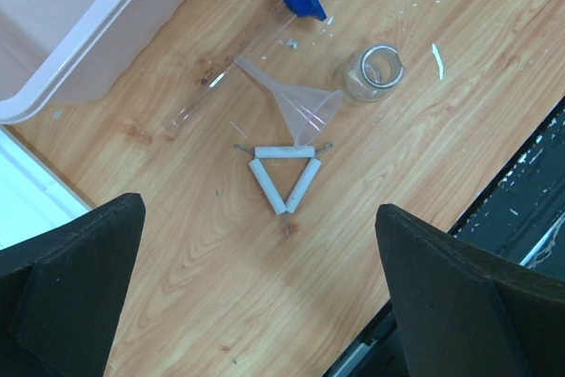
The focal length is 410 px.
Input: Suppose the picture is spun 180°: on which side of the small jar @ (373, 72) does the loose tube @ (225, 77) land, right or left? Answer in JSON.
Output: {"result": "right"}
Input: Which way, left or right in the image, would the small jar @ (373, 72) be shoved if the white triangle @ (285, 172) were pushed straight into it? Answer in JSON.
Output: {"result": "right"}
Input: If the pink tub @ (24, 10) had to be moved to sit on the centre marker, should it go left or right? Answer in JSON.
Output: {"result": "right"}
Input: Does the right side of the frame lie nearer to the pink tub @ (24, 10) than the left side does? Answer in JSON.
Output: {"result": "no"}
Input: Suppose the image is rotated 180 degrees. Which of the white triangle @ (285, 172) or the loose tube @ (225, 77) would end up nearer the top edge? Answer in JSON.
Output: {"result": "the white triangle"}
